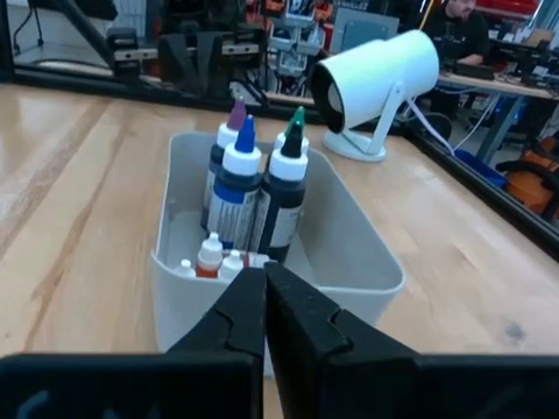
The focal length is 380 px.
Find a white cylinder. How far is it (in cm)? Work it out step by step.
Position in the image: (355, 76)
Endpoints: (362, 44), (385, 101)
Size in pixels = sqrt((385 - 362)^2 + (101 - 44)^2) = 61 px
Real size ≈ 8.6 cm
Depth = focal length * real size / size in pixels = 380 * 8.6 / 61 = 53.6 cm
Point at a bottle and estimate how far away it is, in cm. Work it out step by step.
Position in the image: (239, 178)
Endpoints: (224, 247), (250, 115)
Size in pixels = sqrt((250 - 224)^2 + (247 - 115)^2) = 135 px
Real size ≈ 10.2 cm
Depth = focal length * real size / size in pixels = 380 * 10.2 / 135 = 28.7 cm
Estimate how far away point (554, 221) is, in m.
2.423
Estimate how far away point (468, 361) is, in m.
0.035
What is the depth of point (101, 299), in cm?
26.6
